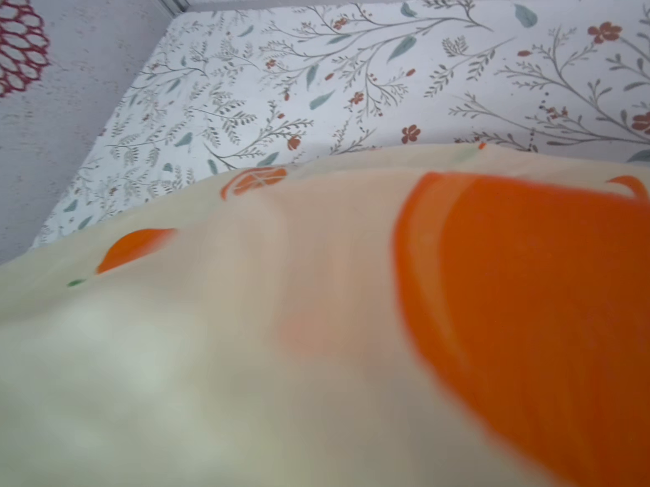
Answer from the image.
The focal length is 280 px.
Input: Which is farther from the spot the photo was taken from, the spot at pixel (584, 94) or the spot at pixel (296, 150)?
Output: The spot at pixel (296, 150)
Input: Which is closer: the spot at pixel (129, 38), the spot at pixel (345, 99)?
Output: The spot at pixel (345, 99)
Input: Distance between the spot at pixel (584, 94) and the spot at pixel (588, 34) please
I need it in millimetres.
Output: 51 millimetres
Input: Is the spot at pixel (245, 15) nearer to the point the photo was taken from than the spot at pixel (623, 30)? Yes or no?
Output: No
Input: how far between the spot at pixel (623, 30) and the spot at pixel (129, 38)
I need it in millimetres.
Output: 685 millimetres
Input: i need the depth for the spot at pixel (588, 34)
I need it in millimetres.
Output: 193 millimetres
